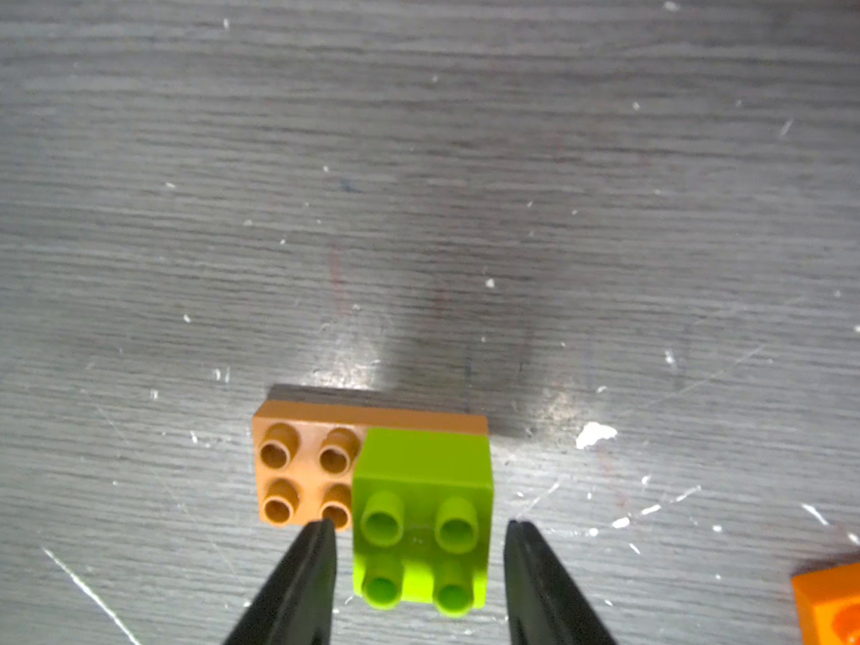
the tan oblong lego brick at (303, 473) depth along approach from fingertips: 2.1 cm
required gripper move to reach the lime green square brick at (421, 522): 0.3 cm left, 0.5 cm up, 0.1 cm forward
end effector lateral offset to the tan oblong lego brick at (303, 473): 3.6 cm left
